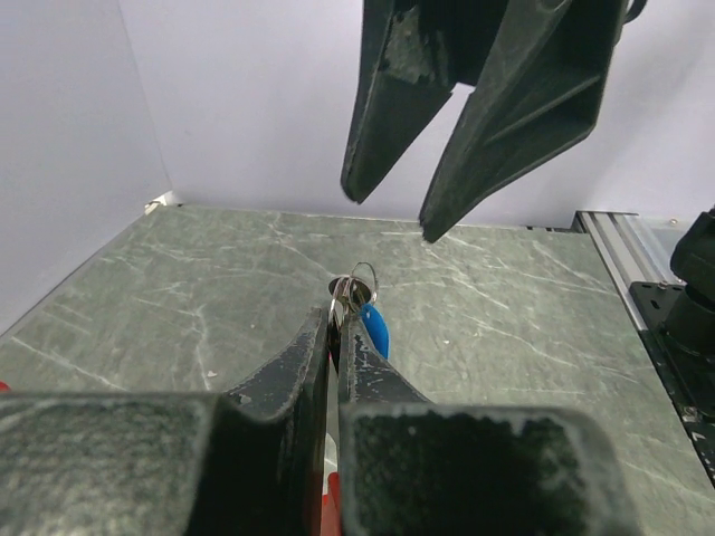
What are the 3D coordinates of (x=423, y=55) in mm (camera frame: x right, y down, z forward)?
(26, -83, 168)

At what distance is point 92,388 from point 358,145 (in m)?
0.416

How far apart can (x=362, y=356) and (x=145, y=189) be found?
0.760 metres

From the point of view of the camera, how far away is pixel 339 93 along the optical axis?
0.655 m

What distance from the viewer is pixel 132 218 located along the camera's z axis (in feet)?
2.382

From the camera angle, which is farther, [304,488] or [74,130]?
[74,130]

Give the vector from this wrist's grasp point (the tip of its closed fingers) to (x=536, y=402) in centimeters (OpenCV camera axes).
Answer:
(17.0, 10.6, 26.3)

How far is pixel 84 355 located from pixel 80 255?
0.222m

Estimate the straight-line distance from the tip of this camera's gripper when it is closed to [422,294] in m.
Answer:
0.407

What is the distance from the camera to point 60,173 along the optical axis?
0.575 meters

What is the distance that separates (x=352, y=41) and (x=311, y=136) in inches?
6.12

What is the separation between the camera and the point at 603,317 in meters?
0.505

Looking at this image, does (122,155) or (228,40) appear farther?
(122,155)

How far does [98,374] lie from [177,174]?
0.442m

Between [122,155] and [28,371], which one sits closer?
[28,371]

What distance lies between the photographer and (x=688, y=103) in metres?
0.587

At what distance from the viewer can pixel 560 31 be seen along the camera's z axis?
0.144 meters

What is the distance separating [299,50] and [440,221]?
576 millimetres

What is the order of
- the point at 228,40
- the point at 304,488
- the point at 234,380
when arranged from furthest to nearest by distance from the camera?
the point at 228,40
the point at 234,380
the point at 304,488

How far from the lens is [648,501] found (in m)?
0.337

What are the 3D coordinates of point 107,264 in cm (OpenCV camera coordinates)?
(-35.1, -1.0, 61.4)

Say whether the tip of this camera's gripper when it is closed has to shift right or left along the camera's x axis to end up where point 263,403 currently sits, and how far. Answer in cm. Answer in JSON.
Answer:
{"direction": "left", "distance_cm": 1.7}

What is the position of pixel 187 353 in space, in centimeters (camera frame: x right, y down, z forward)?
(-18.4, 9.0, 47.4)

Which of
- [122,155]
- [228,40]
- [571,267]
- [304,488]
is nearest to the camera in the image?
[304,488]

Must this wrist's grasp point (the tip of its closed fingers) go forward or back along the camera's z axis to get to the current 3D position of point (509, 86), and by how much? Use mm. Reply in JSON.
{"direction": "back", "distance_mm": 19}

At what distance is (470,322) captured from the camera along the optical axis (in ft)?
1.655

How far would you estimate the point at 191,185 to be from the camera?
79.6 centimetres
